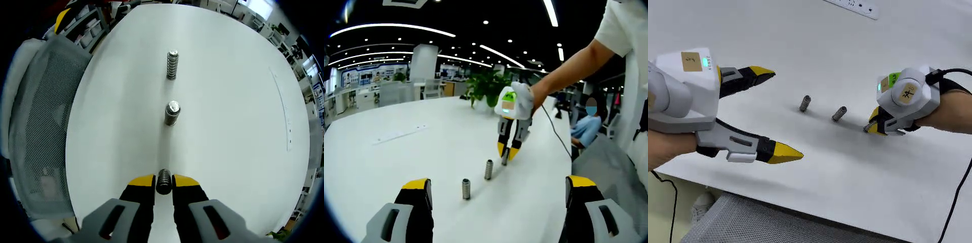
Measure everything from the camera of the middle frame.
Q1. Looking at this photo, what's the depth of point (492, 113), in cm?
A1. 83.4

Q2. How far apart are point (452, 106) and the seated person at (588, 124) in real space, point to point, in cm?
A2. 117.5

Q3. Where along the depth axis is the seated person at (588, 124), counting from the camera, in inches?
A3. 30.6

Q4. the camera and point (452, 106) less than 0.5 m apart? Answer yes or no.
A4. No

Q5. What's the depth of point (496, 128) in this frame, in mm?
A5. 595

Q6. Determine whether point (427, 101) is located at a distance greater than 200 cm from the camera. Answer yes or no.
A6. No

